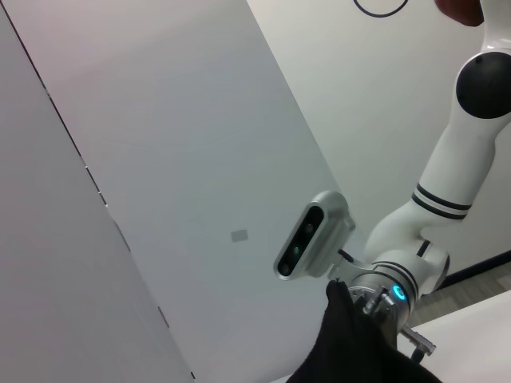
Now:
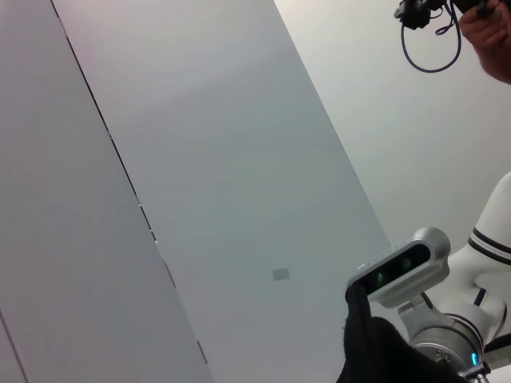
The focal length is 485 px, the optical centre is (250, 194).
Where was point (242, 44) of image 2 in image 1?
out of view
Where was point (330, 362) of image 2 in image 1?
[290, 318]
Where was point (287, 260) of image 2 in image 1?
[245, 221]
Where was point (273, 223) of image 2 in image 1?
[230, 185]
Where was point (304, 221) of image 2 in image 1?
[261, 181]
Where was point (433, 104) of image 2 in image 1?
[383, 55]
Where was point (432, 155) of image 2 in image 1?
[382, 108]
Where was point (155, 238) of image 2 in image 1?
[105, 202]
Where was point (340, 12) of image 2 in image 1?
out of view
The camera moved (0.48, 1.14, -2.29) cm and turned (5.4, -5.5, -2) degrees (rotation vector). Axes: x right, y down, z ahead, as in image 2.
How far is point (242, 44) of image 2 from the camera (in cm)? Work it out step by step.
Match in image 1: out of view, so can't triangulate
Depth ≈ 95.7 cm
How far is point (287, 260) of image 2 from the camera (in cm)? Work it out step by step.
Match in image 1: (245, 221)
Lens distortion: small
Without the rotation = (245, 221) rotated by (-5.4, 5.5, 2) degrees = (290, 268)
Disparity in y = 268 − 260 = 8 px, too small to triangulate
Depth ≈ 92.5 cm
